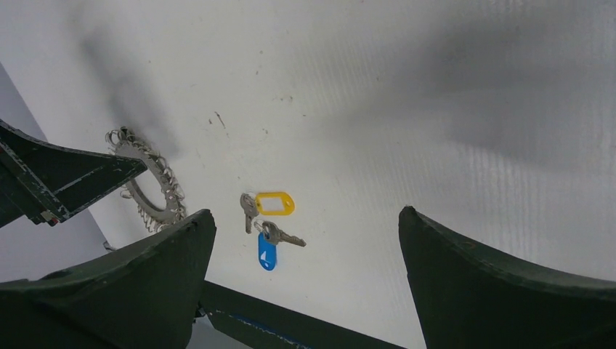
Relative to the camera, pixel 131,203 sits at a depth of 52.8 cm.
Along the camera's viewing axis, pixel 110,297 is 7.0 cm out.
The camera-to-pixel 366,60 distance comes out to 17.3 cm.
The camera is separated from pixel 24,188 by 25.0 cm.
